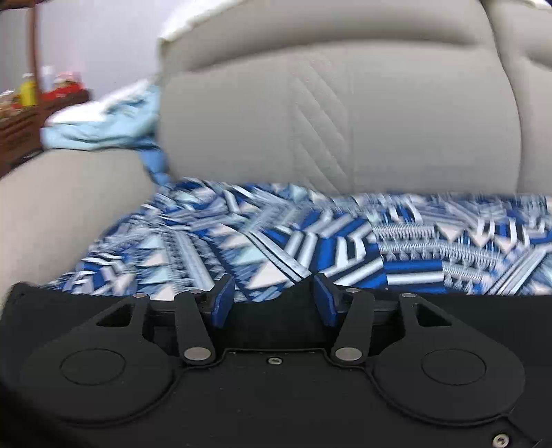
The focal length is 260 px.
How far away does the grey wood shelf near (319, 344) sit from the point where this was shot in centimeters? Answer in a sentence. I don't see the grey wood shelf anywhere in the frame.
Need depth of the grey sofa backrest near (379, 120) from the camera. Give it in centimeters. Tell me briefly. Somewhere near 31.9 cm.
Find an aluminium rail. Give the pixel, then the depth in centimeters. I can't tell, because I don't see any aluminium rail.
What's the camera depth reading for the spot at (398, 378) in centimeters? Tell me briefly. Its depth is about 4.7 cm.
